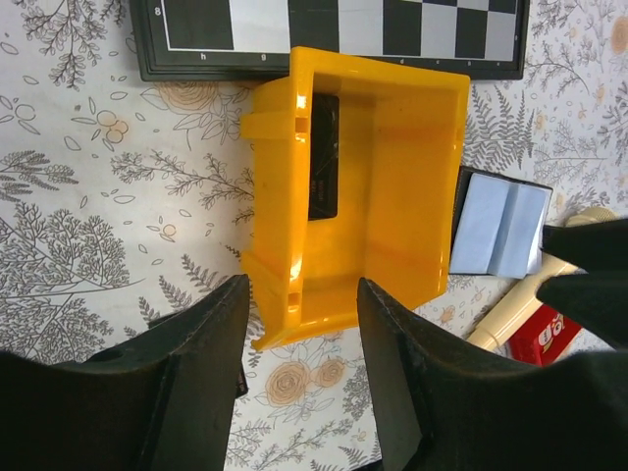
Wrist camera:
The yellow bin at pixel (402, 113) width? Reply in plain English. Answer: Around 128 mm, I'd say.
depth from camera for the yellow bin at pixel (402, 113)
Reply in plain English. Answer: 263 mm or so.
